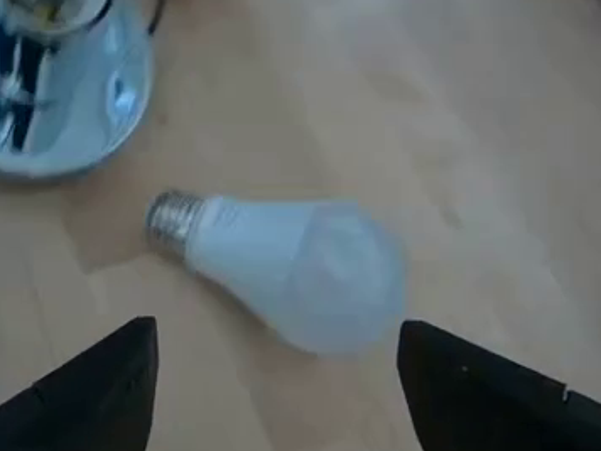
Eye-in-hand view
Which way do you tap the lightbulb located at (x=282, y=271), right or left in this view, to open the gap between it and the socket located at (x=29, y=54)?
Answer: Right
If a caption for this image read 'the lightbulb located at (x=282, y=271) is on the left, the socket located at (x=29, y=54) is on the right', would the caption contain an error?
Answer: Yes
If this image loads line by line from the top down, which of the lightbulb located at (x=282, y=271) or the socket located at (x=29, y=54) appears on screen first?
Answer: The socket
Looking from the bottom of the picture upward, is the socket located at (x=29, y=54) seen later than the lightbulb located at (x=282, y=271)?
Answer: Yes
